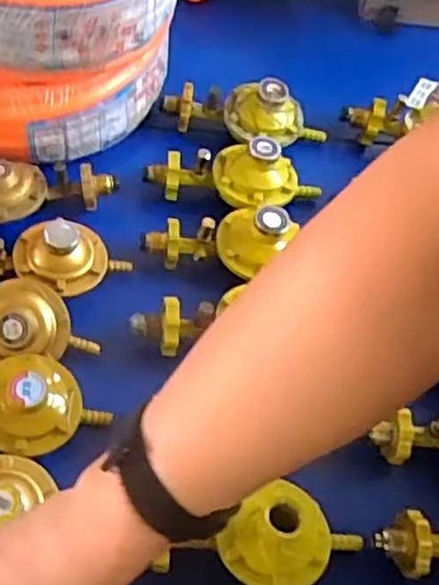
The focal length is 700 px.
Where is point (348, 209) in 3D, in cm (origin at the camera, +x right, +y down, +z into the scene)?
(5.0, -3.3, 28.7)

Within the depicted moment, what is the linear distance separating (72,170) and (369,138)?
31.7cm

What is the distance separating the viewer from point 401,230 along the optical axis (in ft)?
0.887

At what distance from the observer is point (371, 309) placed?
0.917 ft

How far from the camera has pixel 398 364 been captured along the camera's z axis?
0.942 ft

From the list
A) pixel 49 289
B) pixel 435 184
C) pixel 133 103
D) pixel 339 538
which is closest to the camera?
pixel 435 184

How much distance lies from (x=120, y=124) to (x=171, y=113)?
7.4 centimetres

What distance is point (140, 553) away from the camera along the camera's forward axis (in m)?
0.348

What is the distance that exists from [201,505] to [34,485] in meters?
0.214

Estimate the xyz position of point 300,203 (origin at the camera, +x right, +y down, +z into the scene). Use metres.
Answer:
(0.081, -0.090, 0.734)

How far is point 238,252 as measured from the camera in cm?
63.5

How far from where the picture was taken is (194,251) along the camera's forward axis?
0.651m

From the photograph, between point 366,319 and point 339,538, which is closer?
point 366,319

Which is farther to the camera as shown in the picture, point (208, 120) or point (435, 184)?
point (208, 120)

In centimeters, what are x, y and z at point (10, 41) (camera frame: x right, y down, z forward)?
(-17.6, -21.1, 58.1)

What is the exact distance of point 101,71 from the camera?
2.112ft

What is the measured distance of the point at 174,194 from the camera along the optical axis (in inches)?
27.15

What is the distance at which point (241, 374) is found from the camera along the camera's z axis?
0.991ft

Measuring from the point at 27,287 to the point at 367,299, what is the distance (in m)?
0.371

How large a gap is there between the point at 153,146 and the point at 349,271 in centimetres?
50.3

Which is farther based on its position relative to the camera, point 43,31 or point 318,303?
point 43,31

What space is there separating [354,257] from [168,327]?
0.316 meters

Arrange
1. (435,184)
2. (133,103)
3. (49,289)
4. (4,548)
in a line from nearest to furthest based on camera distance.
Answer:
(435,184) → (4,548) → (49,289) → (133,103)
